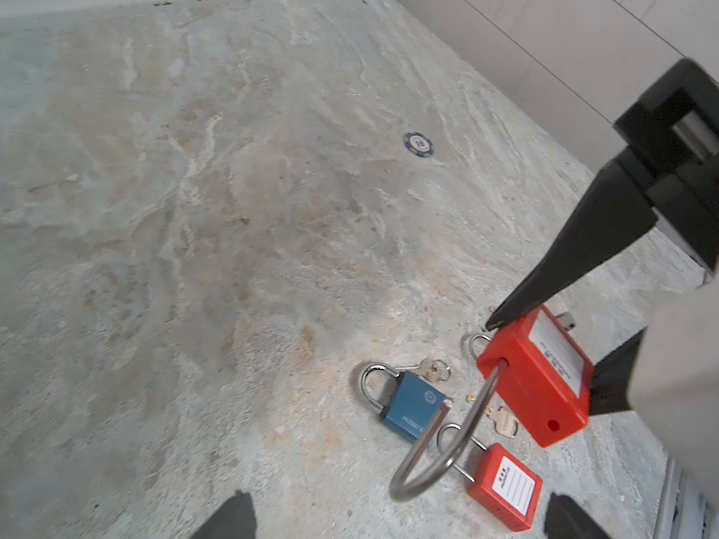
- Assuming grippers parked at each side edge of the image and the closer one picks things up, will the left gripper pick up the red padlock at (508, 489)?
- No.
- If the red padlock at (508, 489) must leave the photo by the nearest side, which way does it travel, right or left?
- Right.
- If y grows downward from the top of the photo, does the blue padlock at (417, 399) have a bigger y than the red padlock at (508, 489)?
- No.
